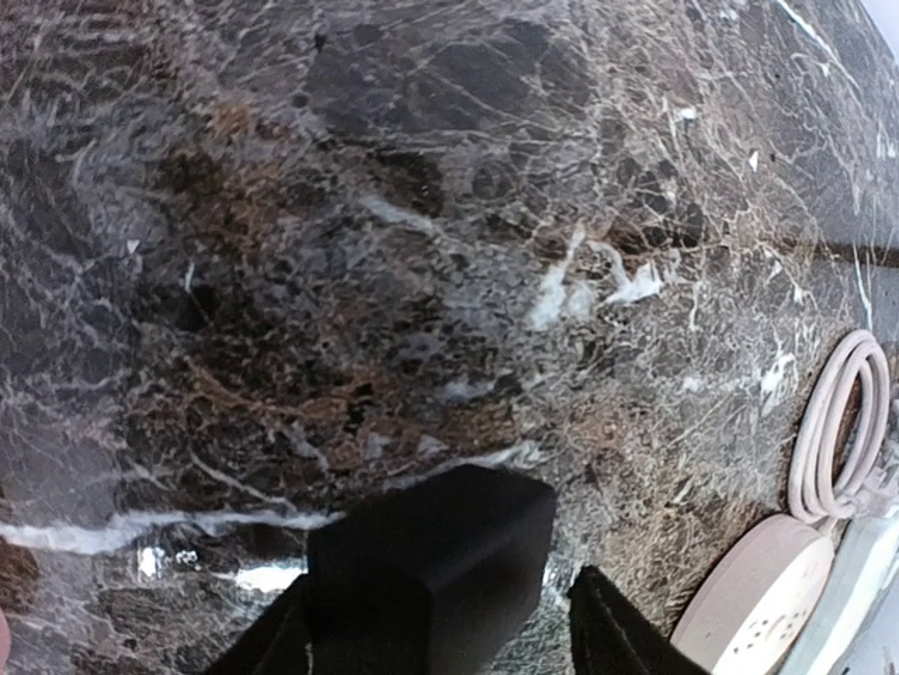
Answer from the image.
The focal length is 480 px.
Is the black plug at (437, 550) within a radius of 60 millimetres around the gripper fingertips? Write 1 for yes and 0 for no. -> 1
